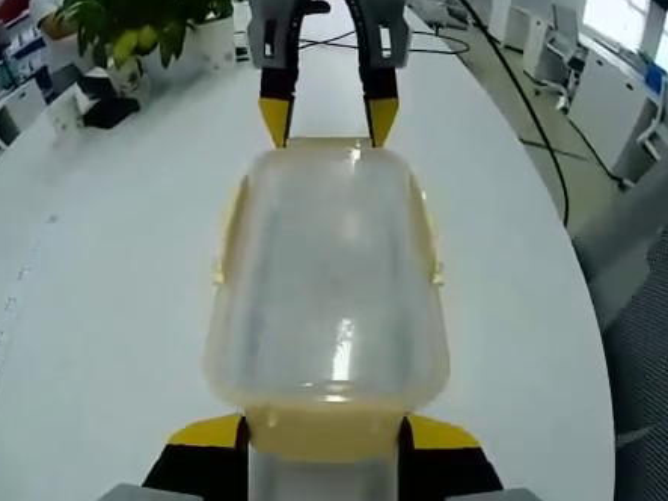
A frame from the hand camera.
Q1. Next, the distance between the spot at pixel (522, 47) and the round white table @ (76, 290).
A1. 492.8 centimetres

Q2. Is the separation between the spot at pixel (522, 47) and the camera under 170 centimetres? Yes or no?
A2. no

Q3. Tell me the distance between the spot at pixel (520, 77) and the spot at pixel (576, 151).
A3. 133.6 centimetres

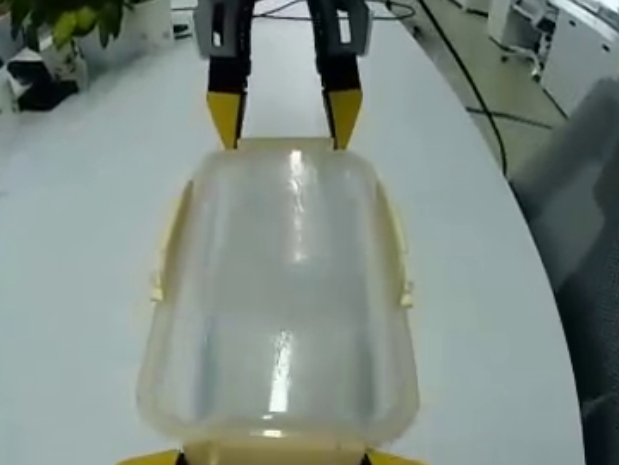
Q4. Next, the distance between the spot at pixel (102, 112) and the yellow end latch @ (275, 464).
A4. 51.8 centimetres

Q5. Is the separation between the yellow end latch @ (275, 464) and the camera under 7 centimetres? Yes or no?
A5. no

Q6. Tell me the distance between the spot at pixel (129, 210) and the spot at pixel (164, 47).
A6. 44.4 centimetres

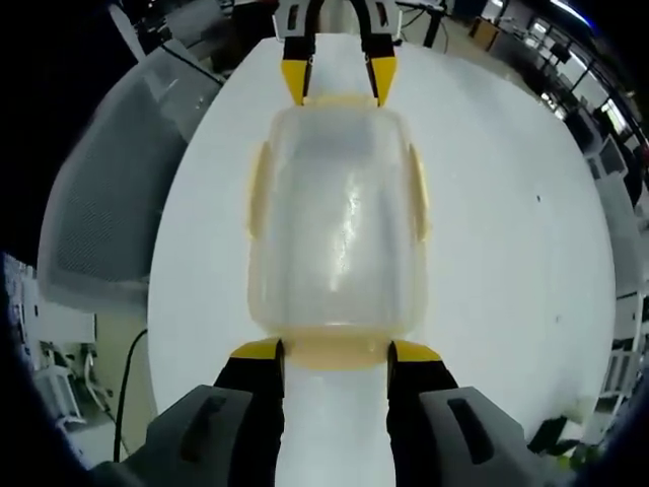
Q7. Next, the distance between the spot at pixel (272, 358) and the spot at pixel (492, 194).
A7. 31.6 centimetres

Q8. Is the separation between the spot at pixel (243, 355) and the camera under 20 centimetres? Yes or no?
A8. yes

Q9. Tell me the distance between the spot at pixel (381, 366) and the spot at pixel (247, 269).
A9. 16.5 centimetres

